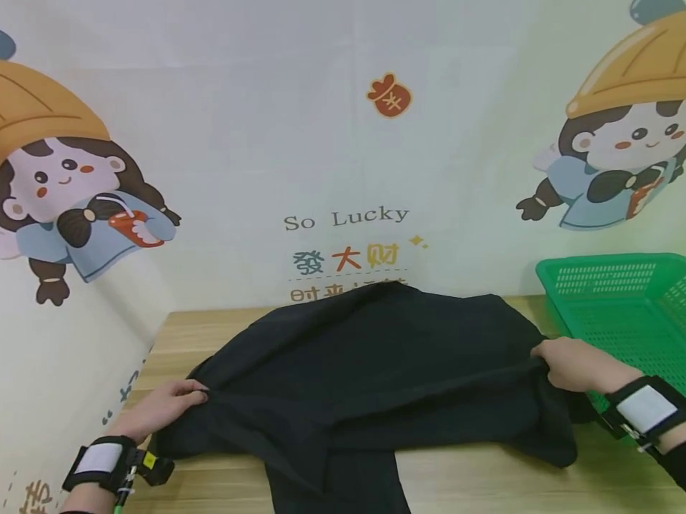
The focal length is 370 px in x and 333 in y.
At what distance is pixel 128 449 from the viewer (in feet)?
1.480

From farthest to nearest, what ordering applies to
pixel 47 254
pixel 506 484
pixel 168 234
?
pixel 168 234 > pixel 47 254 > pixel 506 484

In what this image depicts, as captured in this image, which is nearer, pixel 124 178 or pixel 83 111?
pixel 83 111

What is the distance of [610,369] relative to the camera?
40.0 centimetres

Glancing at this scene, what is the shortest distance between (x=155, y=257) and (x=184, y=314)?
0.163 metres

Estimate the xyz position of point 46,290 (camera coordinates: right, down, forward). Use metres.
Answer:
(-0.413, 0.052, 0.530)

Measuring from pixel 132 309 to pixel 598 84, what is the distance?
2.739 feet

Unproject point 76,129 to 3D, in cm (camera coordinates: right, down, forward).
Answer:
(-36.5, -19.5, 51.8)

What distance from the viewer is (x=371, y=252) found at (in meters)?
0.703

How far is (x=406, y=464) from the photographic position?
50.0 centimetres

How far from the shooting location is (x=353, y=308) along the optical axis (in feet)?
2.304

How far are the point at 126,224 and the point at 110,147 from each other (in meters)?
0.149

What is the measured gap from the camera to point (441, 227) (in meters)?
0.647

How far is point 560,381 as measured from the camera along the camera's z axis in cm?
45.0

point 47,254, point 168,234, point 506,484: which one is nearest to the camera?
point 506,484

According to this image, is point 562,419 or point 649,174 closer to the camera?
point 562,419

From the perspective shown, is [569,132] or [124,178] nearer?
[569,132]

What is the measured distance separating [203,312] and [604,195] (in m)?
0.771

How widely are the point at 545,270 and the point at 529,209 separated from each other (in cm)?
12.2

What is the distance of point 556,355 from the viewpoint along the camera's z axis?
460mm

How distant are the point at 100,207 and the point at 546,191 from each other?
2.358 ft

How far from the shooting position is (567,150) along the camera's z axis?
536mm

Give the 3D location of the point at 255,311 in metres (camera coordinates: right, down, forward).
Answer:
(-0.186, 0.129, 0.798)
